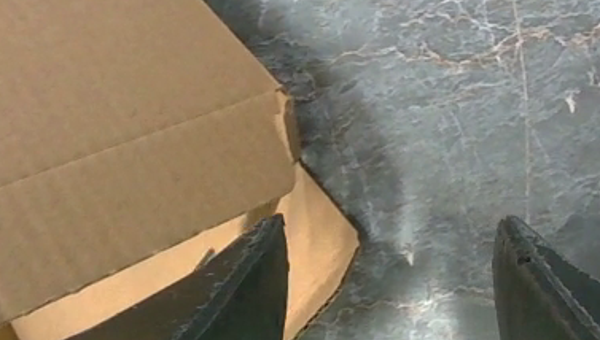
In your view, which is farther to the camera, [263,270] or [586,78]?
[586,78]

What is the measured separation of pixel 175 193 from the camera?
155 millimetres

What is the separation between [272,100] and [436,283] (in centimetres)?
6.4

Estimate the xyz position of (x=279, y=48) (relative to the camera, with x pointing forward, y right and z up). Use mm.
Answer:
(211, -6, 37)

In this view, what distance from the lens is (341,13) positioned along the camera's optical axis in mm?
198

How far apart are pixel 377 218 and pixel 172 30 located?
7.3 cm

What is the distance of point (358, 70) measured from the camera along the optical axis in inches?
7.62

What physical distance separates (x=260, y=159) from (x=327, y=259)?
3.9cm

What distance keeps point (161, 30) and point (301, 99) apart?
0.146 ft

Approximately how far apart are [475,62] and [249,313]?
0.10 m

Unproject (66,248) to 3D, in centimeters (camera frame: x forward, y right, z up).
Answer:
(14.1, -4.4, -1.5)

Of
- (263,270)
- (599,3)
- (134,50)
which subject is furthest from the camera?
(134,50)

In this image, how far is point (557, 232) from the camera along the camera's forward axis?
0.16 metres

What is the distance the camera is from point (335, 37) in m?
0.20

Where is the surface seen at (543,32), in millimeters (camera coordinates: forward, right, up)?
(162, 60, 34)

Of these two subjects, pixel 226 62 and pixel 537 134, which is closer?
pixel 537 134

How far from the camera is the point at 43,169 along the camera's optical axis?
151 millimetres

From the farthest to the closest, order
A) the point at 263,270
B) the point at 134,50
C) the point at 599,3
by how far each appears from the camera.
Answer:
1. the point at 134,50
2. the point at 599,3
3. the point at 263,270

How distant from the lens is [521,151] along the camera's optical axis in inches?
6.44

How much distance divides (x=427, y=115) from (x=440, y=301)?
0.05 meters

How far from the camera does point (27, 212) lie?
145 millimetres

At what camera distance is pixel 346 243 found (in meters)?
0.19

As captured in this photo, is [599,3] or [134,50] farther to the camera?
[134,50]
